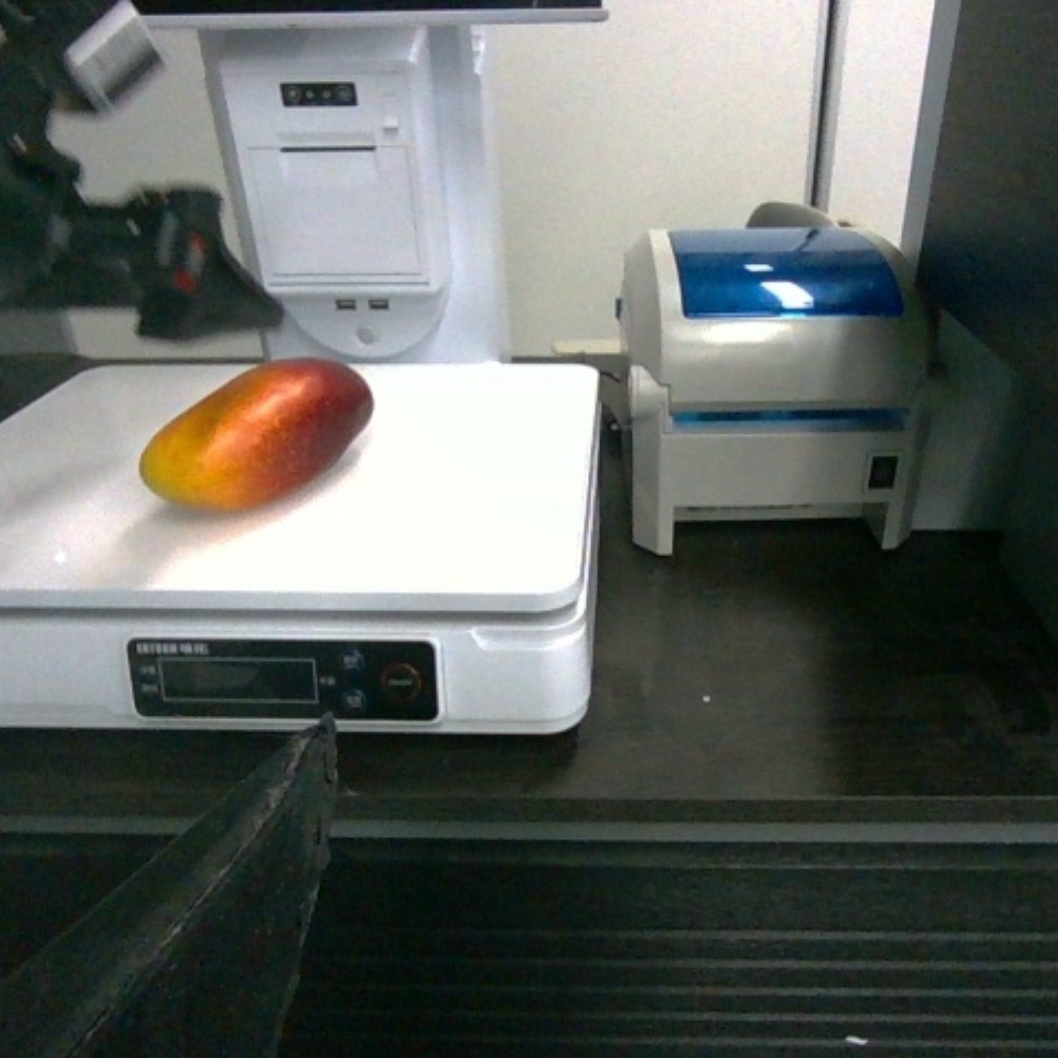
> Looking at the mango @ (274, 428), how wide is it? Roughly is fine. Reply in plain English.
The width across the mango @ (274, 428) works out to 2in.
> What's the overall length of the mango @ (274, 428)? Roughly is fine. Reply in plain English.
The estimate for the length of the mango @ (274, 428) is 4in.
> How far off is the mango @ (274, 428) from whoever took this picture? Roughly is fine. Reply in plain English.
The distance between the lens and the mango @ (274, 428) is 16in.
